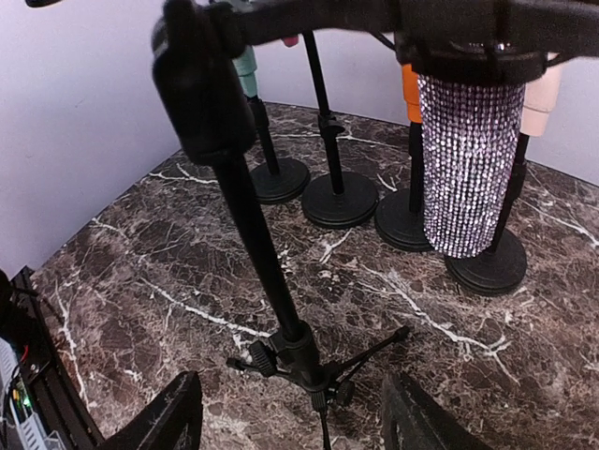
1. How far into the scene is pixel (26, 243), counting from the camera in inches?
20.6
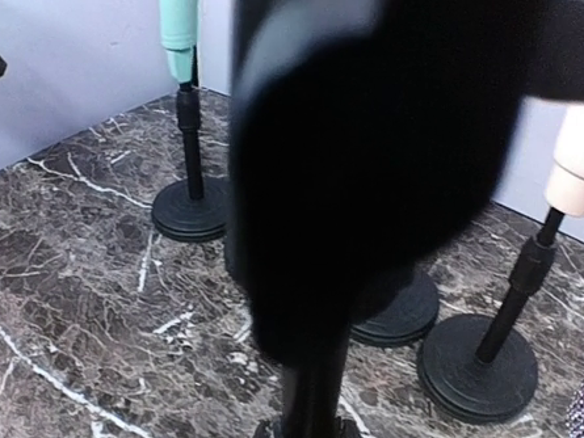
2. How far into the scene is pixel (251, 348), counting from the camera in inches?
14.5
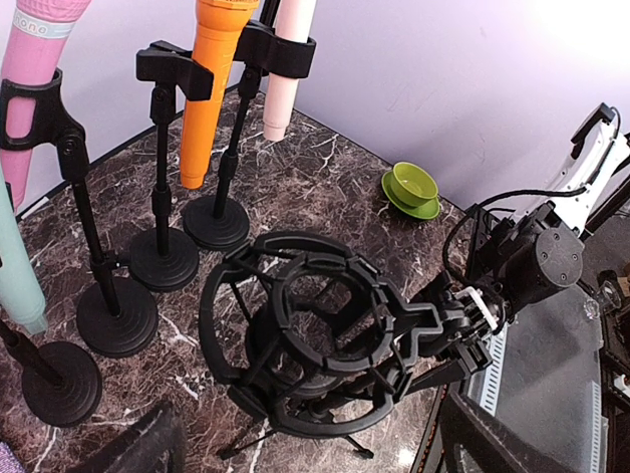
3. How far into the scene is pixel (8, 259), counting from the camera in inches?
5.4
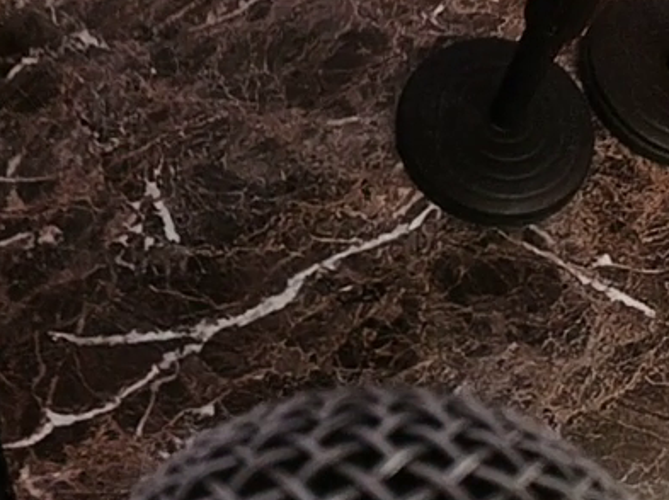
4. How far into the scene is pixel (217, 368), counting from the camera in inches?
11.3
